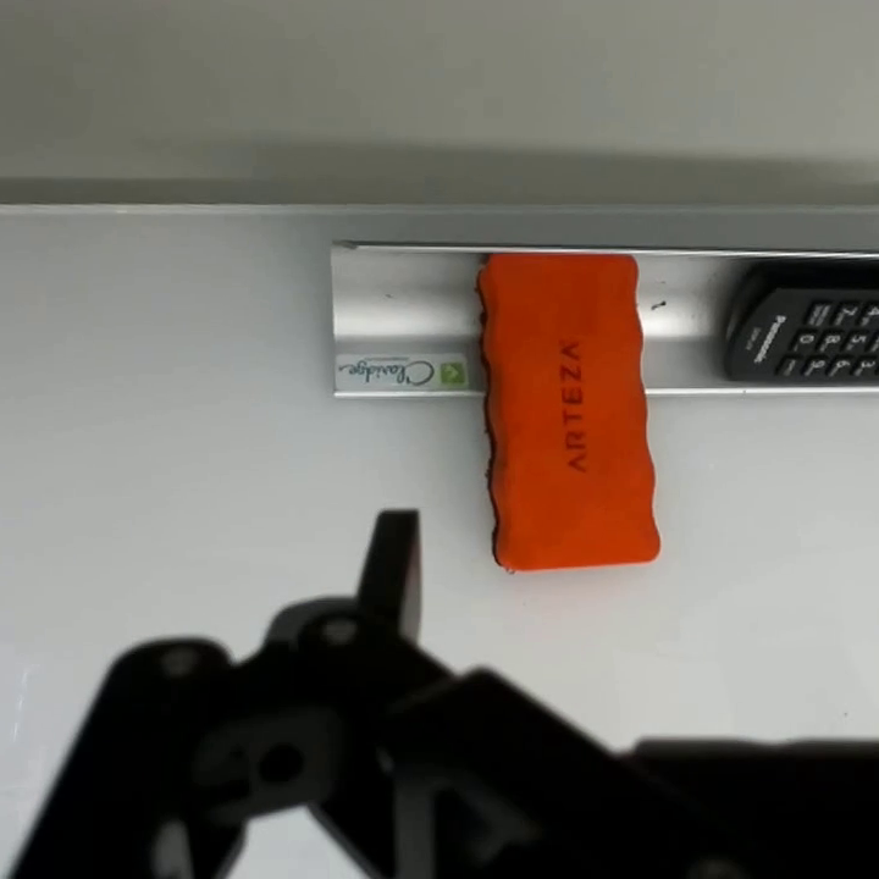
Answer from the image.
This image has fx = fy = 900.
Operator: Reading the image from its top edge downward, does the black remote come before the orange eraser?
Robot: yes
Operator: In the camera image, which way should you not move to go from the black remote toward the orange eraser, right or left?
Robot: right
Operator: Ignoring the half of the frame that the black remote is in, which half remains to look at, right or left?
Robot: left
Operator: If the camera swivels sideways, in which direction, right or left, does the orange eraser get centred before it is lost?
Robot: right
